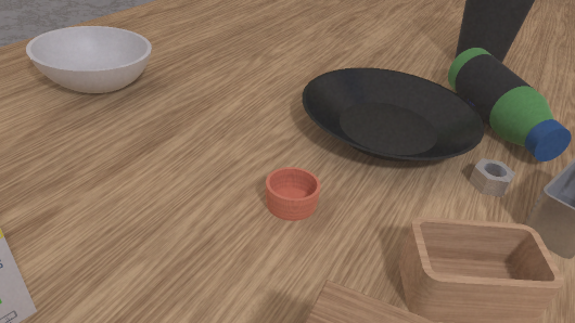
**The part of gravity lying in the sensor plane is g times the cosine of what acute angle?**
35°

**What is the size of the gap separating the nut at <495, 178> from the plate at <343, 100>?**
11mm

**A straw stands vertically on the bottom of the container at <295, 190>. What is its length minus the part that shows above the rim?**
15mm

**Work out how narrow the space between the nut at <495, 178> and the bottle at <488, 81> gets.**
31mm

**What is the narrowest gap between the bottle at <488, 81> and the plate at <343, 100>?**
12mm

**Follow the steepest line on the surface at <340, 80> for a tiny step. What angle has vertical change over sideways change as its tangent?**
33°

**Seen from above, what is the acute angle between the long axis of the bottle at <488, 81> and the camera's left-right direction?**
79°

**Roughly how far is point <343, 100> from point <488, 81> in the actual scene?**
124mm

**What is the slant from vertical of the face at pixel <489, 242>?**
0°

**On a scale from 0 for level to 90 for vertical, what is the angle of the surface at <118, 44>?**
61°

